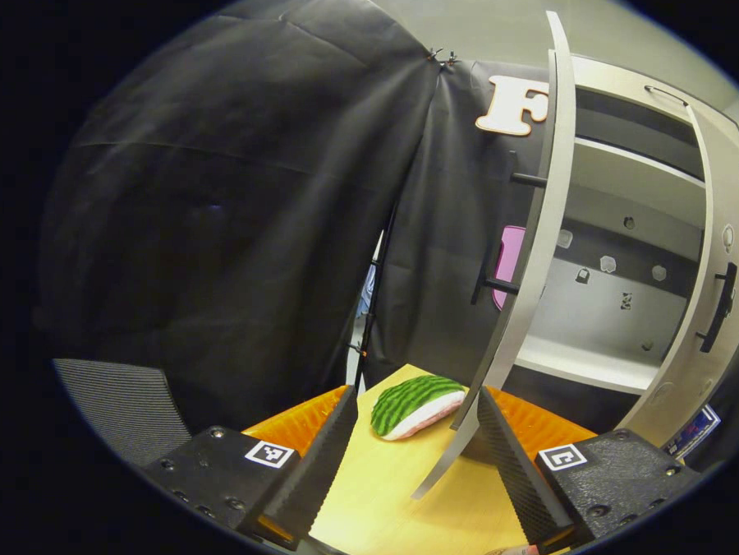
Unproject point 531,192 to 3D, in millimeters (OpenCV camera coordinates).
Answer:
(440, -275, 596)

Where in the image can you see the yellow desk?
[390,495]

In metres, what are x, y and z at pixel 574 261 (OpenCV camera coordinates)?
(0.494, -0.047, 0.498)

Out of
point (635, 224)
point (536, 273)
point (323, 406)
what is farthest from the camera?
point (635, 224)

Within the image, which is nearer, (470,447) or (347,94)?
(470,447)

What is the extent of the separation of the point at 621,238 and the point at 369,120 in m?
0.74

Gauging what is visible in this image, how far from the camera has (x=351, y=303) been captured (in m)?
0.75

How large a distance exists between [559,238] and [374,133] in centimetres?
57.6

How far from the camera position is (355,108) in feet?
1.78

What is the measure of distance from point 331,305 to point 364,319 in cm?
21.1

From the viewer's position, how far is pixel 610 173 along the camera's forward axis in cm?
33.4

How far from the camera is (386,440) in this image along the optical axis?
1.560ft

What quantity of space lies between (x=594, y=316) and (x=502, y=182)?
499 mm

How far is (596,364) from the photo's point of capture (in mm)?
327

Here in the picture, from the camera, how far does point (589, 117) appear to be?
0.34 metres

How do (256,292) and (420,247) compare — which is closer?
(256,292)

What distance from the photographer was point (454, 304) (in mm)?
760

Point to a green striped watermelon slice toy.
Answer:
(416, 404)

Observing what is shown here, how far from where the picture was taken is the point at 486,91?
0.64 metres
